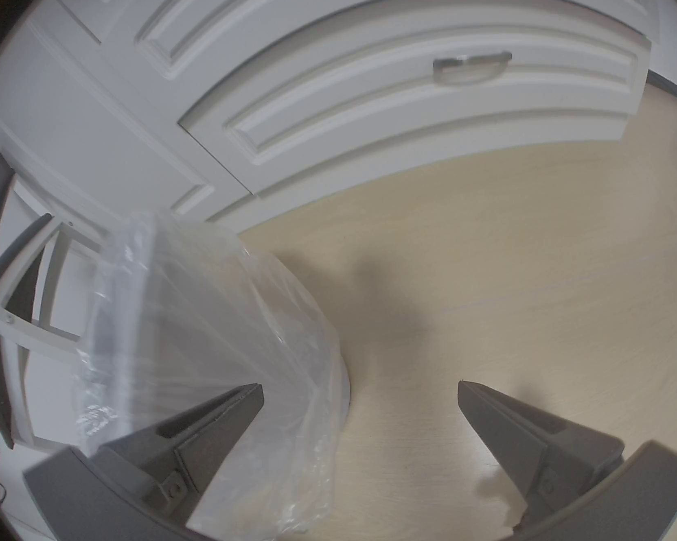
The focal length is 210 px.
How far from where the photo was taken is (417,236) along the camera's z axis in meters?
0.289

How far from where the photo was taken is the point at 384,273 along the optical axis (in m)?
0.289

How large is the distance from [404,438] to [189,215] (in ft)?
1.835

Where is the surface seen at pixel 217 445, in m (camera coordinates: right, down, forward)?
(-0.043, 0.059, 0.054)

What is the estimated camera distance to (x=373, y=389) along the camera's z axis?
0.755 ft

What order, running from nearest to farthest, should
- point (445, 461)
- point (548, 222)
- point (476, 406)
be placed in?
point (476, 406) → point (445, 461) → point (548, 222)

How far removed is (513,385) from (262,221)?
52.5cm

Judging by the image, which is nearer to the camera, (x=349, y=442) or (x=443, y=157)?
(x=349, y=442)

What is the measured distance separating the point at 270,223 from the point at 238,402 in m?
0.430

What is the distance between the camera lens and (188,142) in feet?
0.878

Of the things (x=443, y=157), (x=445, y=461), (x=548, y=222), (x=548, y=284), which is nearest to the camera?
(x=445, y=461)

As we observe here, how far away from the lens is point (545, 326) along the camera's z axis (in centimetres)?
16.8

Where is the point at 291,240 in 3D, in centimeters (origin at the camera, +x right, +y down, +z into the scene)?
(-8.9, -5.8, 40.1)

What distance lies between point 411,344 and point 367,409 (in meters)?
0.096

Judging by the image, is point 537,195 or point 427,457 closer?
point 427,457

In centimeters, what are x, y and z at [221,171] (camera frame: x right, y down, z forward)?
(-20.5, -17.2, 32.8)

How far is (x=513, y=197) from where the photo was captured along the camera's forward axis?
0.245m

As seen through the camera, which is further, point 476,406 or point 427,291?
point 427,291

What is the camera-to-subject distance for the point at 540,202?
0.726 ft

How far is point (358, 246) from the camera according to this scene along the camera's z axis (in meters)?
0.327

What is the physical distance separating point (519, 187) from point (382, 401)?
0.364m

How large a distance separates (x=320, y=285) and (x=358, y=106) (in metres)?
0.265

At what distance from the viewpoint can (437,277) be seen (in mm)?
253
